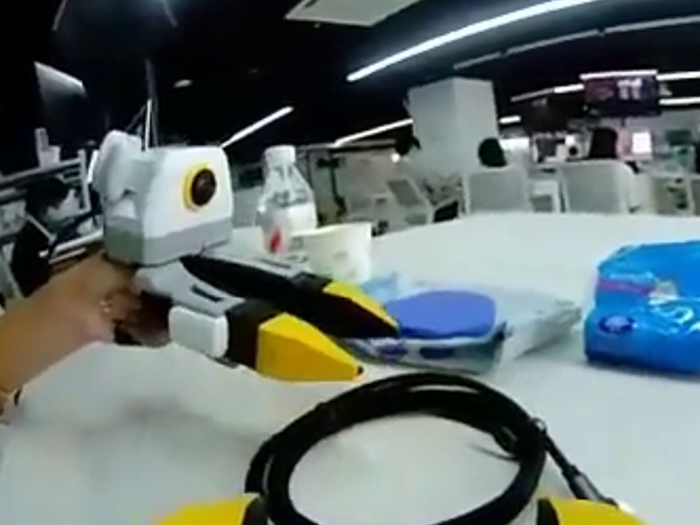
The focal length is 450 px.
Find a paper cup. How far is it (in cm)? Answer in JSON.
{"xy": [336, 254], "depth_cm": 42.0}
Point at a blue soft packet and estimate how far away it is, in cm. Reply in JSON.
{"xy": [682, 306], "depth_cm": 22.8}
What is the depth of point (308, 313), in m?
0.265
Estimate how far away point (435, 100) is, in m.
4.774
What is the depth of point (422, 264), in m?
0.639
